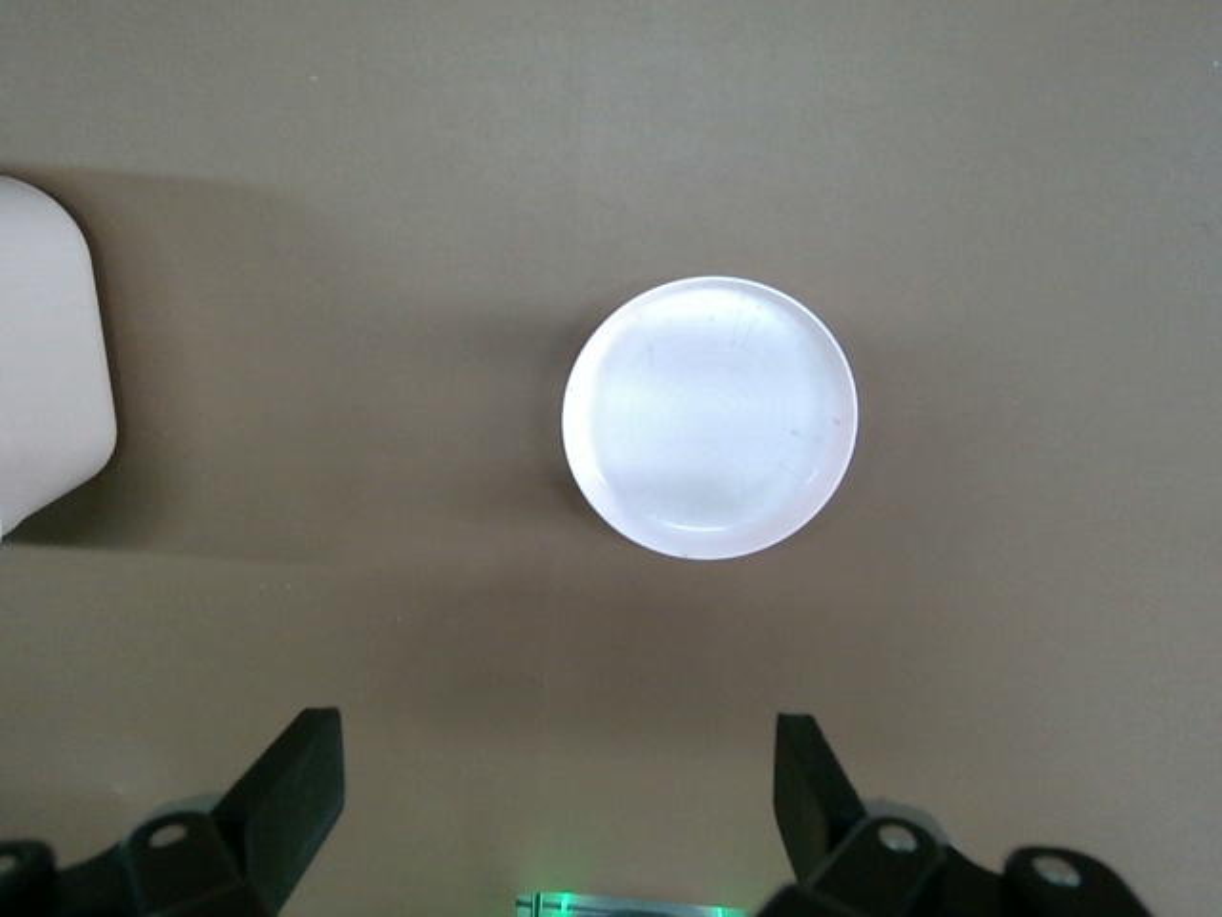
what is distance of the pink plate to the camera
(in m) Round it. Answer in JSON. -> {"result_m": 0.48}
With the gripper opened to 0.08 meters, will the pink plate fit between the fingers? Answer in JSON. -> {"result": false}
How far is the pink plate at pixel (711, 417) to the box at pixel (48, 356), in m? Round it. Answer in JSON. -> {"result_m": 0.39}
